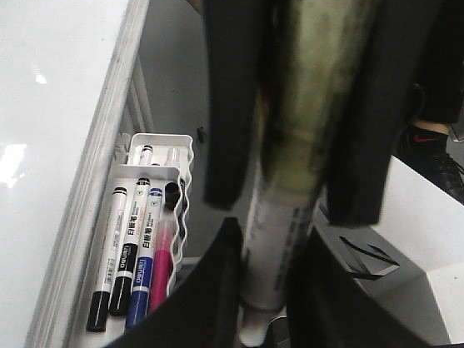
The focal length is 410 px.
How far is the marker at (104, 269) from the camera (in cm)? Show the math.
True size ≈ 14.0 cm
Edge pixels: (95, 332), (118, 186)
Size in pixels = √((118 − 95)² + (332 − 186)²) = 148 px
Depth = focal length × true size ÷ size in pixels = 410 × 14.0 ÷ 148 = 38.8 cm
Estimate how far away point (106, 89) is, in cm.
31.7
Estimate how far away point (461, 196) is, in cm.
94.4
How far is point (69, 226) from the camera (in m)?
0.241
